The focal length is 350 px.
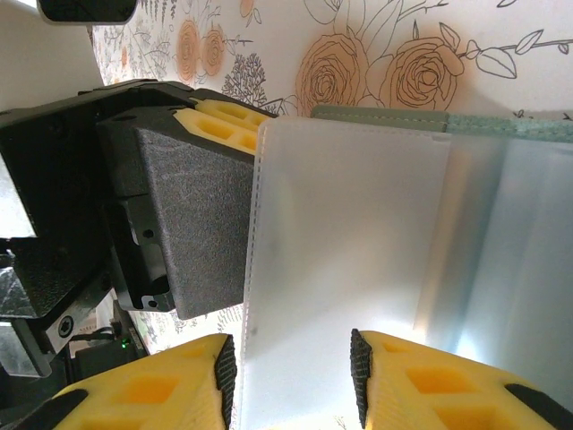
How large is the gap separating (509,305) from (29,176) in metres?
0.121

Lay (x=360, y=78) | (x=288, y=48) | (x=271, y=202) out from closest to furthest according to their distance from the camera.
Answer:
(x=271, y=202) < (x=360, y=78) < (x=288, y=48)

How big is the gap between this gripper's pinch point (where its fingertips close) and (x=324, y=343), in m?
0.009

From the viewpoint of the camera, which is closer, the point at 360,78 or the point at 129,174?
the point at 129,174

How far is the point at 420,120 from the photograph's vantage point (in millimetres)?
108

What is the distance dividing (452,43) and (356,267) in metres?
0.069

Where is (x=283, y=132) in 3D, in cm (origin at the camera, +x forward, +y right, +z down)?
(7.7, -0.1, -1.8)

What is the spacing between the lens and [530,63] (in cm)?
8.4

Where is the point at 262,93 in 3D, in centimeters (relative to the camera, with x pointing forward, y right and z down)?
(17.5, -1.3, -6.0)

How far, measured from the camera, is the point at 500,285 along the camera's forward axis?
0.094 metres

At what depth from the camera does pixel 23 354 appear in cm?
8.8

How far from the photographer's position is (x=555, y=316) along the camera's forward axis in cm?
8.5

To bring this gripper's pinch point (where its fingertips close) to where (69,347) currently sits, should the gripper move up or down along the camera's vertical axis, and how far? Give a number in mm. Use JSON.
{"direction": "down", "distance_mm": 121}

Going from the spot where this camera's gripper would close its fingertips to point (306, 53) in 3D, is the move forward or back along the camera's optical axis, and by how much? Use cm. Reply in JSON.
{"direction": "forward", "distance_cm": 5.3}

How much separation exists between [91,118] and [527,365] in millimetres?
132

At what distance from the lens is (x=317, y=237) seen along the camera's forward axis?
3.41 inches

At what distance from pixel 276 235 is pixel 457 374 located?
48 millimetres

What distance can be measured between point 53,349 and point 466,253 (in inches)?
4.66

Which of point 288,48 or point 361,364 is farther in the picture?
point 288,48

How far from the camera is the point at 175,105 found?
0.358ft

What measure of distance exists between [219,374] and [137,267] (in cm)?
5.3

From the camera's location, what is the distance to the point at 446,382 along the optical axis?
0.230 feet

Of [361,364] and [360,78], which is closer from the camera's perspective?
[361,364]

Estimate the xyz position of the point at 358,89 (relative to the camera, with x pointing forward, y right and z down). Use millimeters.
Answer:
(127, 25, -46)

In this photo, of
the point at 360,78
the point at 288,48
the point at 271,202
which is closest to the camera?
the point at 271,202

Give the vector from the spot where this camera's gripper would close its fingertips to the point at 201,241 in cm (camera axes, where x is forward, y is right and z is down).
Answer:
(0.1, -2.5, -2.8)

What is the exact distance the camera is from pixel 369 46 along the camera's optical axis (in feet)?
0.397
